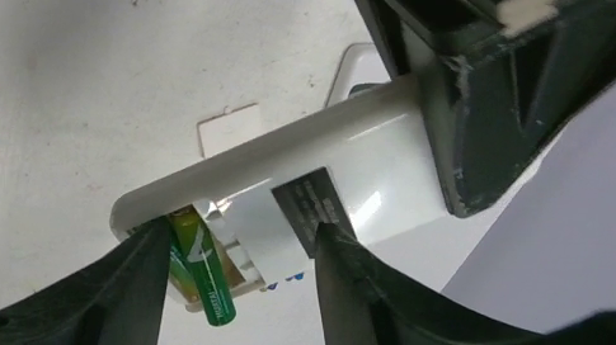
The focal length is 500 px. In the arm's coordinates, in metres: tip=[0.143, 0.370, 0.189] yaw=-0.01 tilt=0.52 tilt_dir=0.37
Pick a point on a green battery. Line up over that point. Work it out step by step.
Green battery: at (197, 250)
Where the gripper would land: (240, 228)
Gap right in the image ≈ -0.014 m
Gap up in the image ≈ -0.003 m
Image right, in the arm's axes = (cos(yaw), sin(yaw)) = (cos(-0.01), sin(-0.01)) = (1.000, -0.010)
Image up, in the arm's axes = (-sin(yaw), cos(yaw)) = (0.010, 1.000)
Move = gap right * image right + gap up * image up = -0.014 * (1.000, -0.010) + (-0.003) * (0.010, 1.000) = (-0.014, -0.003) m
Target = tip + move = (0.143, 0.370) + (-0.014, -0.003) = (0.129, 0.367) m
Length of the move = sqrt((-0.014)^2 + (-0.003)^2) = 0.014 m
Lined up to begin with (within 0.02 m)? 0.014 < 0.02, so yes
